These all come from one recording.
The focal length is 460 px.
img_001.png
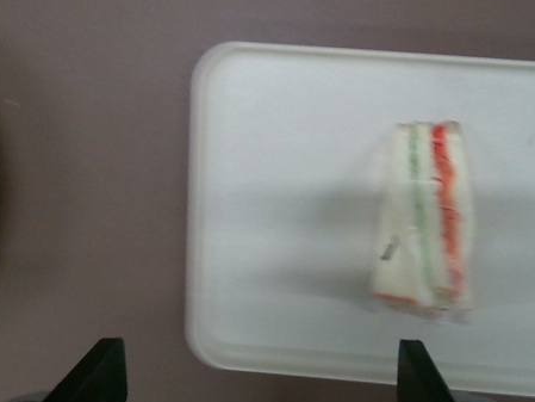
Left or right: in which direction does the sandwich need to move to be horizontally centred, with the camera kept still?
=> Left.
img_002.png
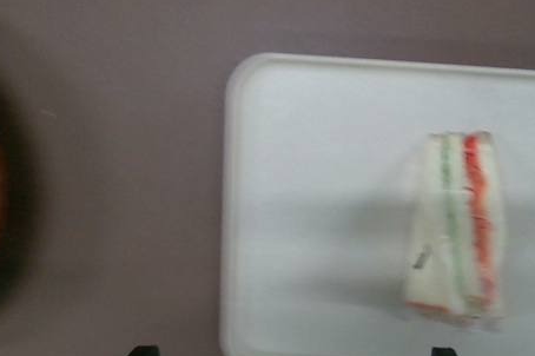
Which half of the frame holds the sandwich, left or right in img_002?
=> Right.
